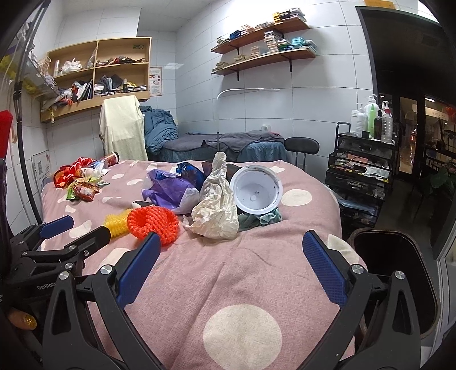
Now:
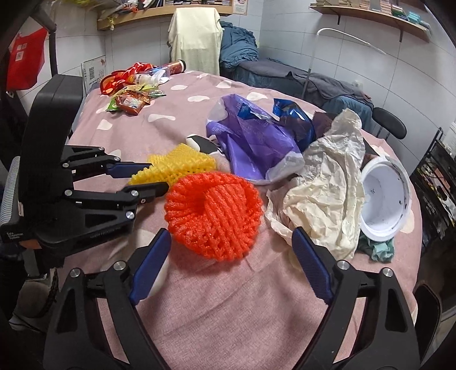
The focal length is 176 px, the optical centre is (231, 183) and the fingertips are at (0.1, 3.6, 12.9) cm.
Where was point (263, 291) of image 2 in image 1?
[186, 251]
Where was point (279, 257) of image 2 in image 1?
[195, 240]
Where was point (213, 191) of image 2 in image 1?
[148, 213]
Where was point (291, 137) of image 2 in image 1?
[187, 182]
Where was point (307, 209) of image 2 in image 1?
[201, 211]
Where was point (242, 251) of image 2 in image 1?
[170, 238]
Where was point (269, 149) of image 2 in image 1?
[178, 192]
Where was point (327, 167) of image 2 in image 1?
[213, 189]
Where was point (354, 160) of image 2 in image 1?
[222, 177]
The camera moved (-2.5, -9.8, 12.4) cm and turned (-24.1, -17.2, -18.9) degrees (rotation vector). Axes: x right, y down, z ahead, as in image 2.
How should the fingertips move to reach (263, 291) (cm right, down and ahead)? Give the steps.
Same point in image 1: (186, 251)
Lens distortion: too large to triangulate
Depth by eye ≈ 11.1 cm
Right of the camera ≈ 2.4 cm
Down from the camera ≈ 8.0 cm
Offset = (right, down, depth) - fingertips = (2.4, 8.0, 11.1) - (0.1, 3.6, 12.9) = (2.3, 4.4, -1.8) cm
Between the fingers? no
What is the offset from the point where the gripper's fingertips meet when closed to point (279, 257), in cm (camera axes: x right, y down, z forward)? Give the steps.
Same point in image 1: (195, 240)
Lens distortion: small
Corrected for the turn = (195, 240) rotated by (24.1, 17.2, 18.9) degrees = (245, 159)
Parallax in y = 159 - 257 = -98 px
Pixels from centre = 159 - 183 = -24 px
Depth = (focal length * move down - pixels from centre * move ahead) / parallax = (176 * (-9.8) - (-24) * 12.4) / (-98) = (-1724.8 - (-297.6)) / (-98) = -1427.2 / (-98) = 14.6 cm
Right of the camera ≈ 4.3 cm
Down from the camera ≈ 6.7 cm
Offset = (right, down, depth) - fingertips = (4.3, 6.7, 14.6) - (0.1, 3.6, 12.9) = (4.2, 3.1, 1.7) cm
Between the fingers? no
